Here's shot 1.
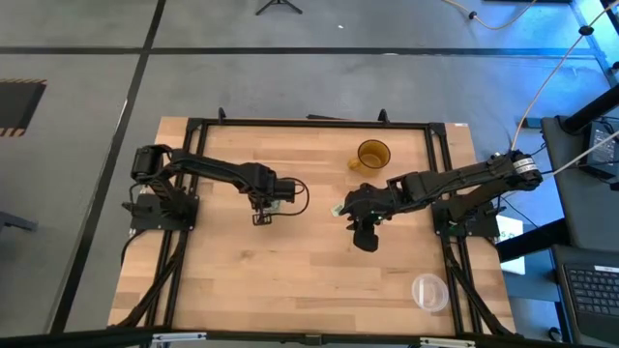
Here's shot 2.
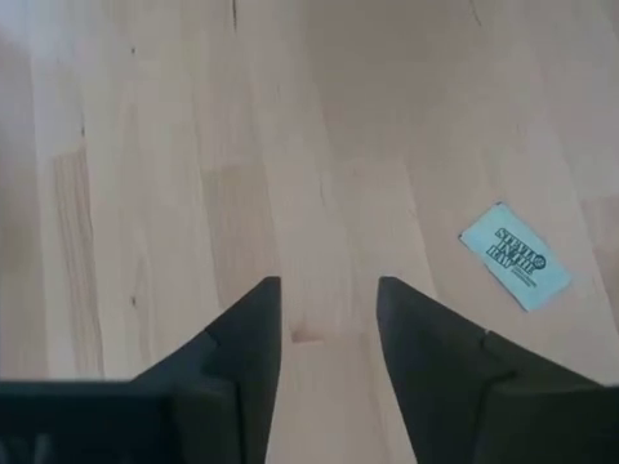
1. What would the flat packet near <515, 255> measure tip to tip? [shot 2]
6.1 centimetres
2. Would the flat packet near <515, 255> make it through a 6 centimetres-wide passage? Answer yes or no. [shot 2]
yes
